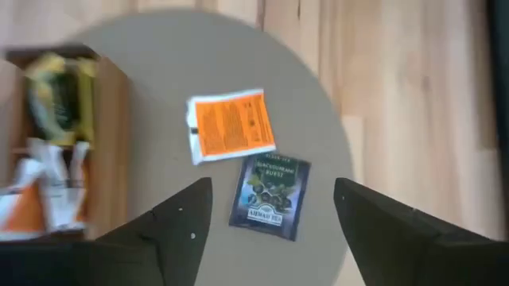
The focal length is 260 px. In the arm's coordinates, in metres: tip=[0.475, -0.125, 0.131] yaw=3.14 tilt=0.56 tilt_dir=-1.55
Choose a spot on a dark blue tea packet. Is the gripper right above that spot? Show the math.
Dark blue tea packet: at (273, 179)
Where the gripper would land: (265, 192)
Offset right in the picture ~ 0.008 m
Offset up in the picture ~ 0.013 m
Picture right, in the arm's axes = (cos(yaw), sin(yaw)) = (cos(3.14), sin(3.14)) = (-1.000, 0.002)
Picture up, in the arm's axes = (-sin(yaw), cos(yaw)) = (-0.002, -1.000)
Move = offset right * picture right + offset up * picture up = 0.008 * (-1.000, 0.002) + 0.013 * (-0.002, -1.000) = (-0.008, -0.013) m
New position = tip + move = (0.475, -0.125) + (-0.008, -0.013) = (0.467, -0.138) m
Length of the move = sqrt((-0.008)**2 + (-0.013)**2) = 0.015 m
Lined up (within 0.02 m)? 0.015 < 0.02, so yes
